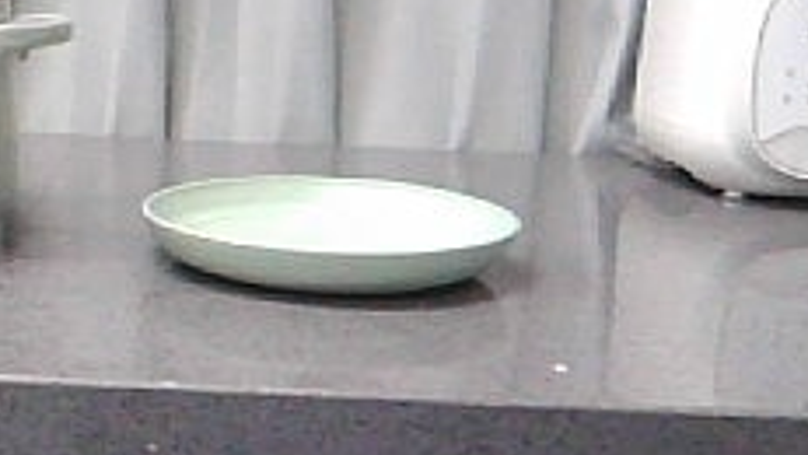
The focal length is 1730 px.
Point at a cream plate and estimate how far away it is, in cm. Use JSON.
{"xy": [344, 222], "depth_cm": 97.9}
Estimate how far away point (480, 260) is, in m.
0.858
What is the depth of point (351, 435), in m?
0.713
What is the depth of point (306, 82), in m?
1.308
